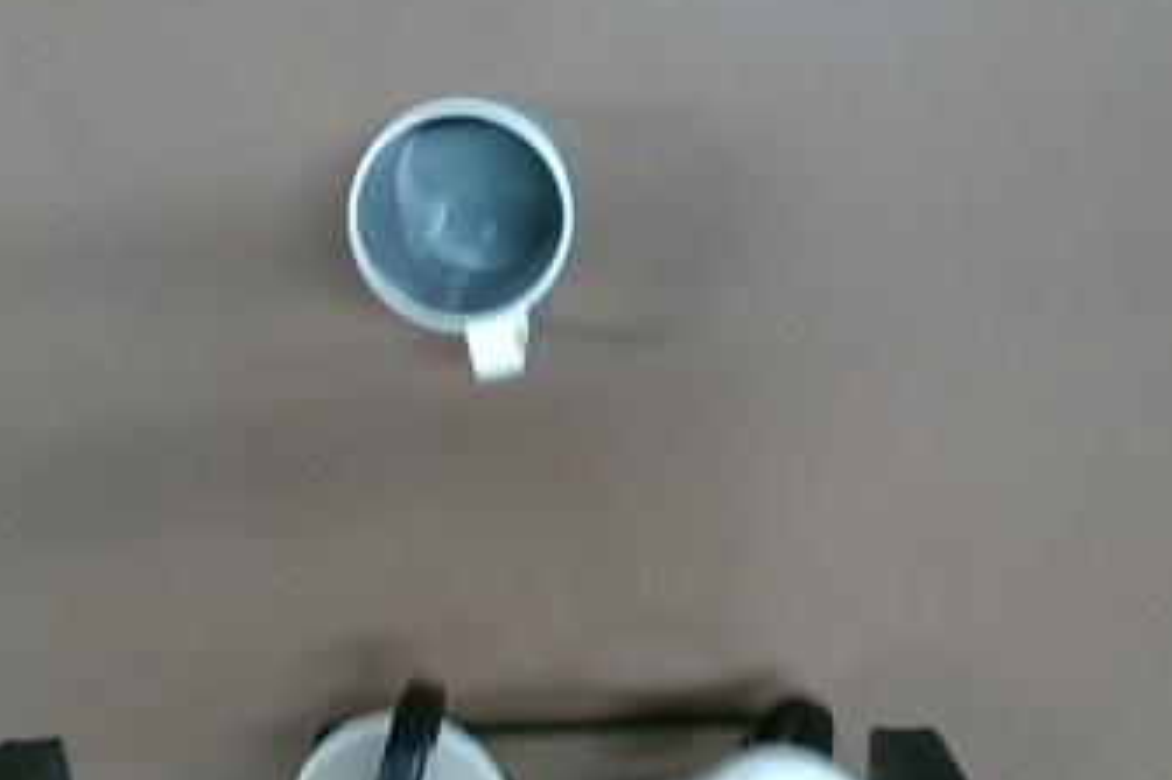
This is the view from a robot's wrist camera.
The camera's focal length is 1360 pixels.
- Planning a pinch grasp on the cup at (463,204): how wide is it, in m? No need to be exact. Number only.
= 0.09
